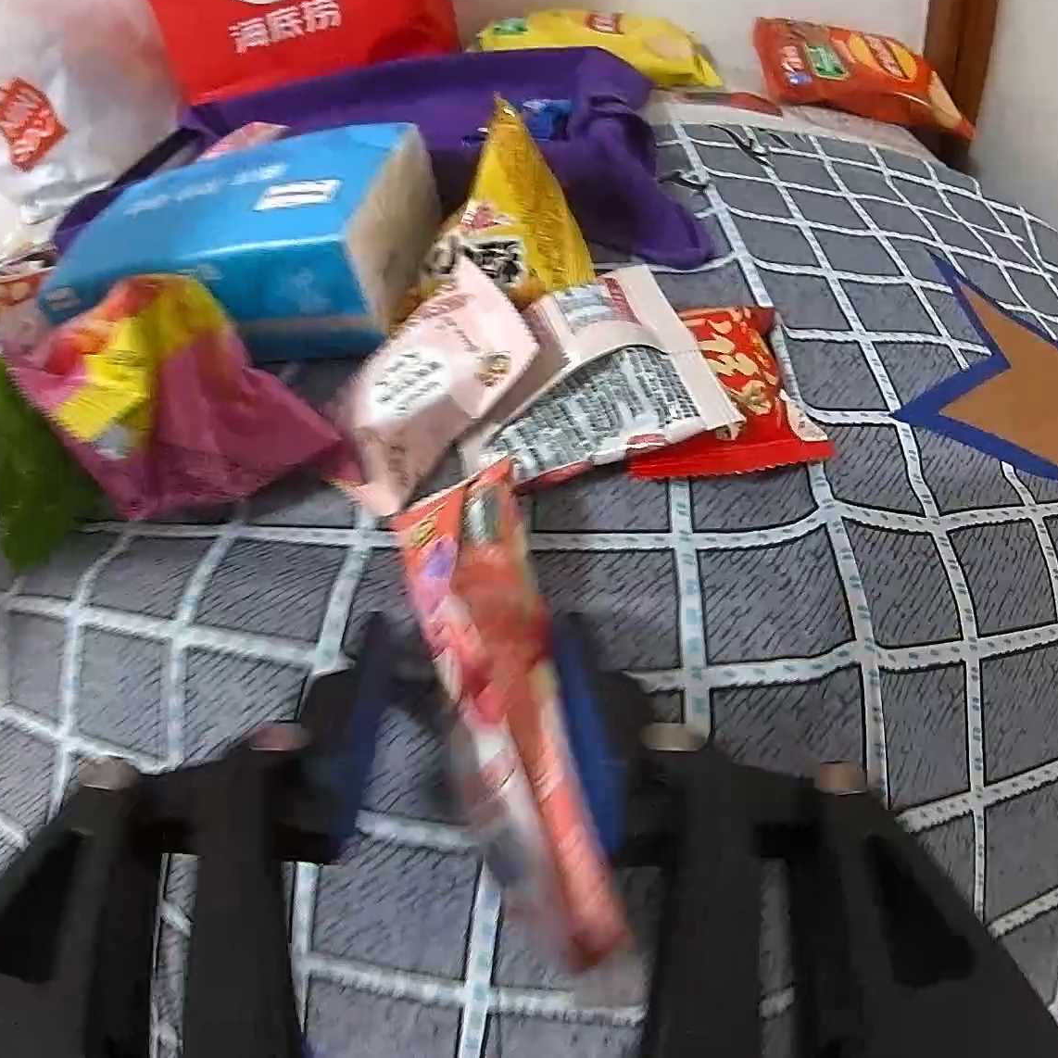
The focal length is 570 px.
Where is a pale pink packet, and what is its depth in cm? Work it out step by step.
Pixel: (442, 379)
Opposite edges: (361, 459), (508, 299)
Size in the image = √((508 − 361)² + (459 − 299)²) = 217 px
True size ≈ 5.9 cm
Depth = focal length × true size ÷ size in the image = 570 × 5.9 ÷ 217 = 15.5 cm
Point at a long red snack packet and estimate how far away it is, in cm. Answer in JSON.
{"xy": [503, 670], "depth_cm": 10.4}
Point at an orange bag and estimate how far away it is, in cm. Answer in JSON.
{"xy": [858, 70], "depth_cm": 28.2}
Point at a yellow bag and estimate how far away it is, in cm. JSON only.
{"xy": [610, 40], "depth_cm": 31.7}
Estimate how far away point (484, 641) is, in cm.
10.9
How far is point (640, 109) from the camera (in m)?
0.28
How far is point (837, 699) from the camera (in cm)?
10.0
